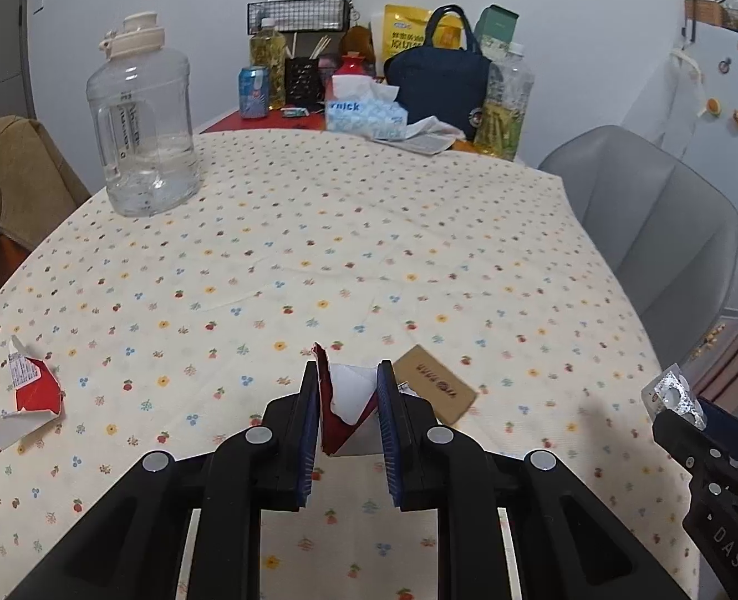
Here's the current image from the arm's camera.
> The spot at pixel (112, 216) — depth (centimetres)? Leave out the unit.
30.8
> So how much further back is the spot at pixel (477, 329) than the spot at pixel (374, 466), then (centimetres)? Leave out the unit.
8.2
> What's the z-distance of the spot at pixel (492, 63) from the camera (centimetres)? Leave out the unit.
48.0
> I'd like the distance from the camera to the spot at pixel (276, 58). (in centimetres) Leave out the unit.
61.2
> Tell me how far into the scene the spot at pixel (73, 186) sits, measured from the camera. (in centimetres) Leave out the unit.
39.3
> Checking: how far is the spot at pixel (276, 58) from the spot at pixel (492, 63) (centimetres)? Leave out the unit.
47.0
